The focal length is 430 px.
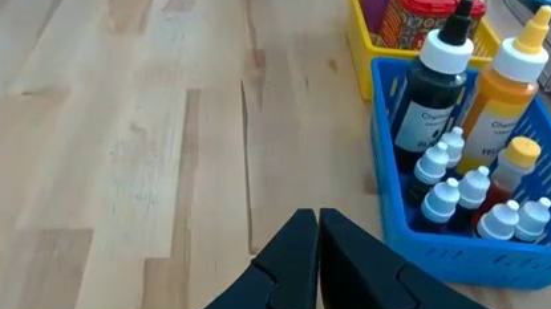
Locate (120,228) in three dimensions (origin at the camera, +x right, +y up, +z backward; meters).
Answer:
(-0.089, -0.043, -0.248)

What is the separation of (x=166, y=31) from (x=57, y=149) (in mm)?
168

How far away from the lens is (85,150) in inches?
11.41

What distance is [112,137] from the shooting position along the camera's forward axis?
0.985ft

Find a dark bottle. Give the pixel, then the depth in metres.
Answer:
[432, 109], 0.258 metres

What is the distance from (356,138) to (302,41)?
13.8 cm

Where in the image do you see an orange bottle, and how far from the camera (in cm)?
(499,101), 25.5 cm

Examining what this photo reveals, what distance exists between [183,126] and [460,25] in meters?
0.193

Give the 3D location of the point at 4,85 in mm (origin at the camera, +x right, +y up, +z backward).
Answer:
(-204, 52, -328)

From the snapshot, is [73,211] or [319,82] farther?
[319,82]

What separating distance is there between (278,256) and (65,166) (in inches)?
9.49

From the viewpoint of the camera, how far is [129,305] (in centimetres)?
21.7

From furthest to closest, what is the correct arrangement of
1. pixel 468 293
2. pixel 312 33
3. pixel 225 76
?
pixel 312 33
pixel 225 76
pixel 468 293

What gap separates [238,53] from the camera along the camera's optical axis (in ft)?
1.286

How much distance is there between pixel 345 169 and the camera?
0.300 m

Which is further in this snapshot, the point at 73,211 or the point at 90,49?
the point at 90,49

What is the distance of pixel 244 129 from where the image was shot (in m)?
0.319

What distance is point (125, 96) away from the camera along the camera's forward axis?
333 mm

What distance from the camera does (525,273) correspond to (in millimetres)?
221
